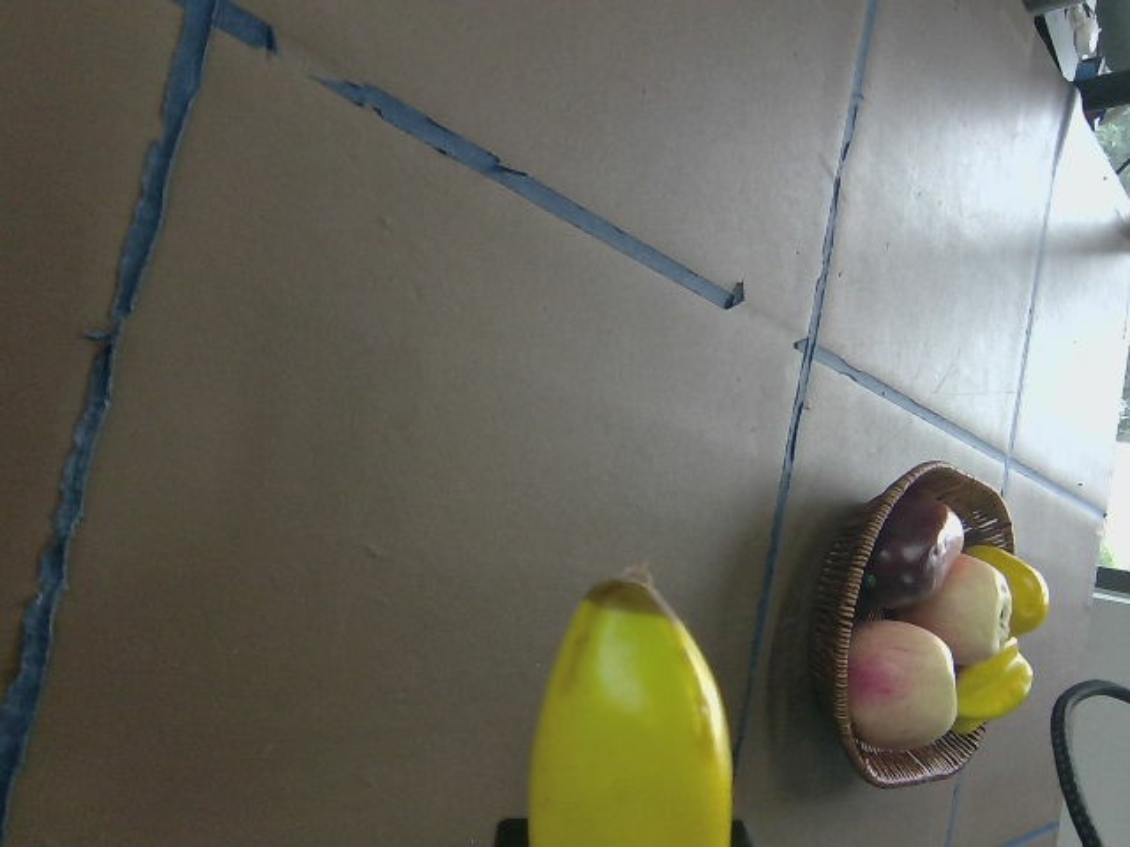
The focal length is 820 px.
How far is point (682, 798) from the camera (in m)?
0.130
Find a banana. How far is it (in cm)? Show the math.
Position in the image: (629, 768)
Edges: (541, 710), (723, 710)
Span in pixels = 723 - 541 = 182 px
Physical span ≈ 3.2 cm
Depth = focal length * physical span / span in pixels = 820 * 3.2 / 182 = 14.4 cm
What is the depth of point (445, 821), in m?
0.352
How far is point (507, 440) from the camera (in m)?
0.360
